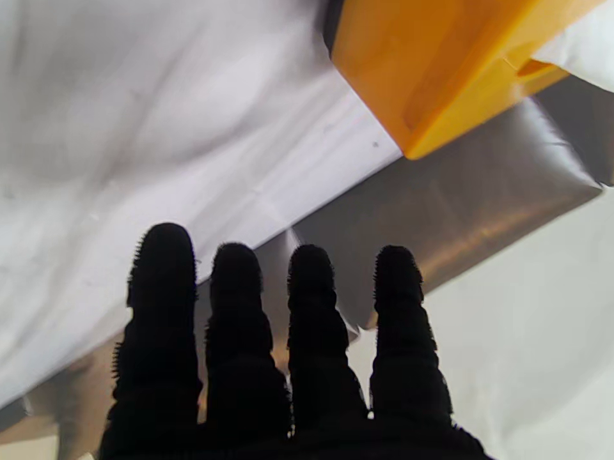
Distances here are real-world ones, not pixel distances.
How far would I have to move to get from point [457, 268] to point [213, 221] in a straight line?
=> Around 31.8 cm
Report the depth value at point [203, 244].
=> Around 35.8 cm
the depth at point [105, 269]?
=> Around 28.1 cm
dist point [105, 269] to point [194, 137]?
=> Around 15.7 cm
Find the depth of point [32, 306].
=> Around 26.7 cm
